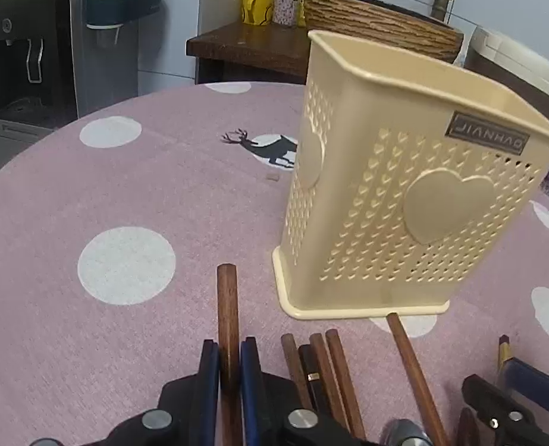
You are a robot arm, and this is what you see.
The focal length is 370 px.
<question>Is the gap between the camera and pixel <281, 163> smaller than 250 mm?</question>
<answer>no</answer>
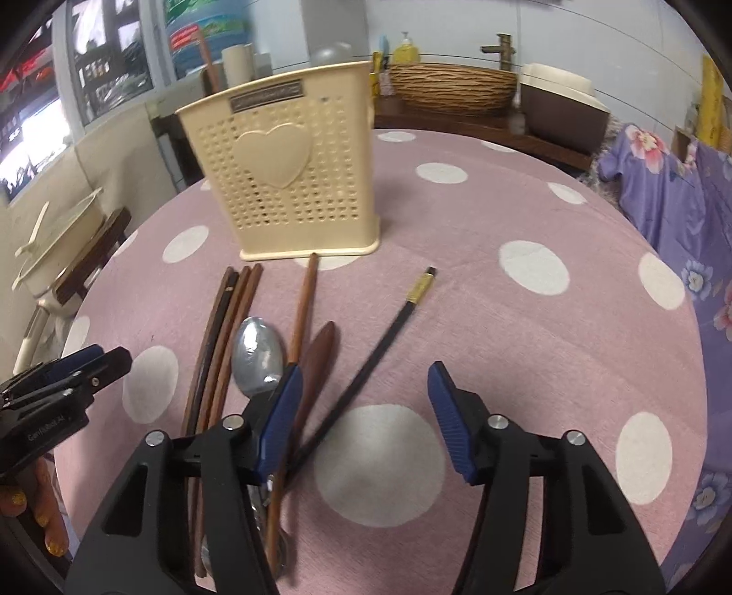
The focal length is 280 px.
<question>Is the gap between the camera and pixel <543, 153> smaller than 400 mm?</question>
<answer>no</answer>
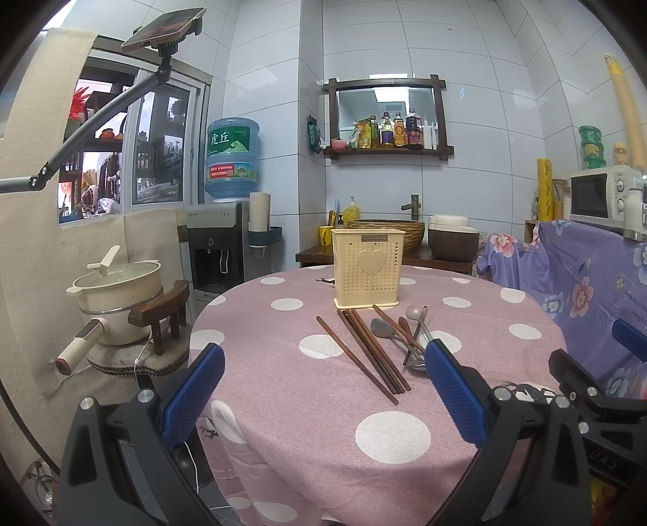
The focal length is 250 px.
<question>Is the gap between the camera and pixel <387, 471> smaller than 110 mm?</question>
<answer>no</answer>
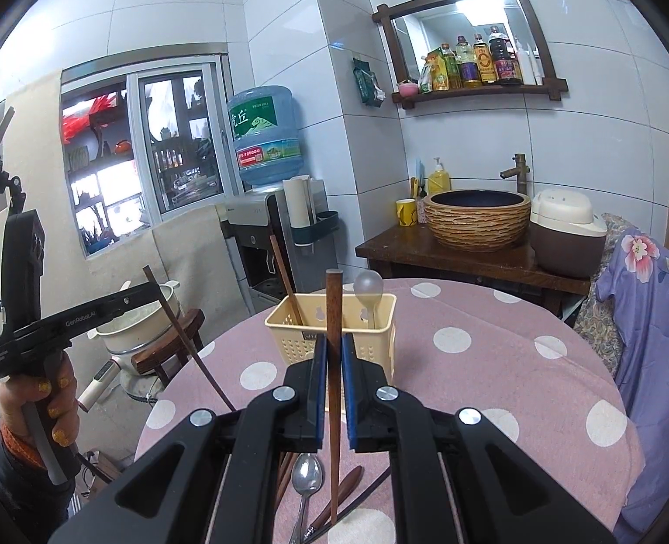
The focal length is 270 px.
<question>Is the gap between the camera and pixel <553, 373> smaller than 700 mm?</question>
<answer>yes</answer>
